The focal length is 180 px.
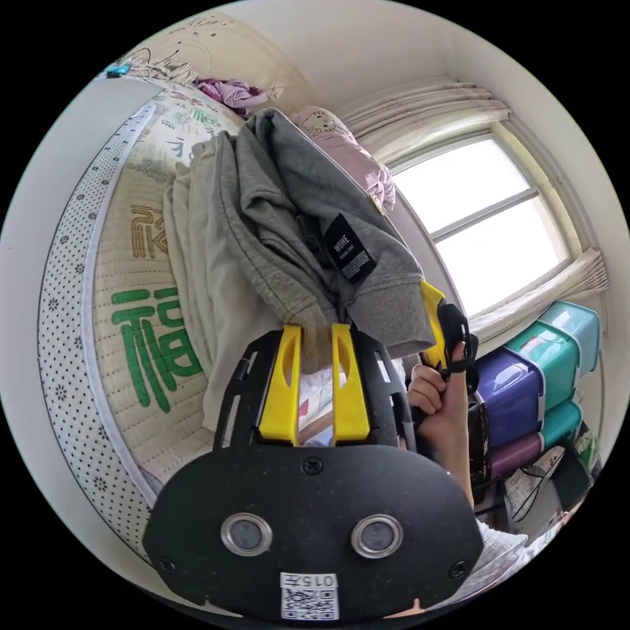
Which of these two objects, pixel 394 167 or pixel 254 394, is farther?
pixel 394 167

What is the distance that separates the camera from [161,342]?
0.427 feet

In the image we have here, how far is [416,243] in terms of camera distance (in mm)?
1148

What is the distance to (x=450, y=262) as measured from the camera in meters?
1.261

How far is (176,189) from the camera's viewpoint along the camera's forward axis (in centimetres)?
16.1

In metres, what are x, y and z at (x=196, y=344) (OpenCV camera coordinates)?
(-0.117, 0.022, 0.155)

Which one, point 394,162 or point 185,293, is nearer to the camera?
point 185,293

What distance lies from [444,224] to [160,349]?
1851 millimetres

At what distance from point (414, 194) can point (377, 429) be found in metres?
1.886

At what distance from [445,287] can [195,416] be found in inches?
57.01

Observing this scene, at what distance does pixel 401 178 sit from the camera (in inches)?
50.67

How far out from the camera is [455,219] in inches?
45.94

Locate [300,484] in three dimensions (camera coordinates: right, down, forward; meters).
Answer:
(-0.005, 0.046, 0.040)

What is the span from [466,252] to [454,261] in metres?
0.143

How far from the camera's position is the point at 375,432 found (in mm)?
59

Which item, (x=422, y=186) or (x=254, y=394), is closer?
(x=254, y=394)

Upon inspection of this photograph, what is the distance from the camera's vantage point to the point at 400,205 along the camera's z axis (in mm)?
1140
